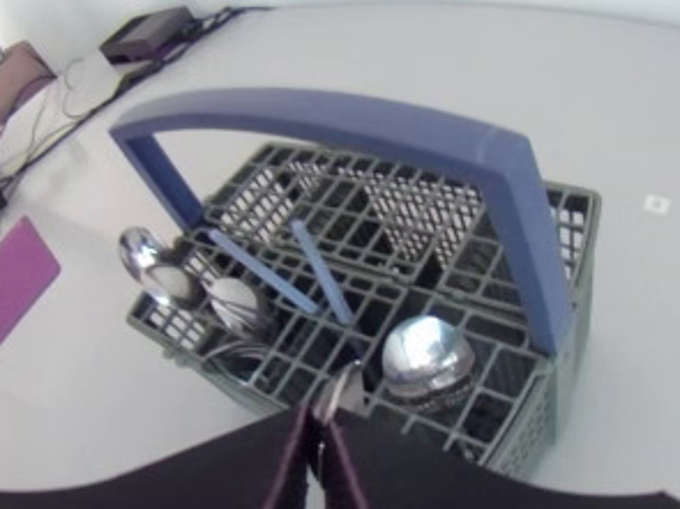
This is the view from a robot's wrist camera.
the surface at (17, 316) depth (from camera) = 56.4cm
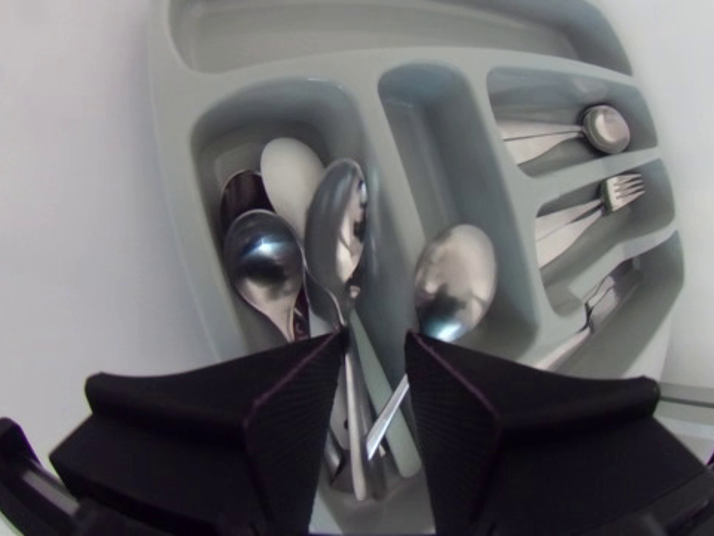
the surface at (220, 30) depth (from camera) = 12.2cm
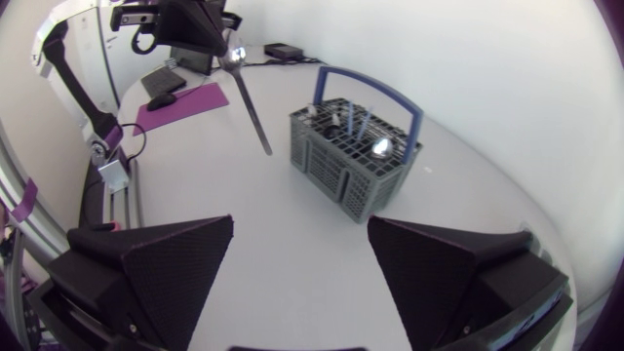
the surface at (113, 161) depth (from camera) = 33.2cm
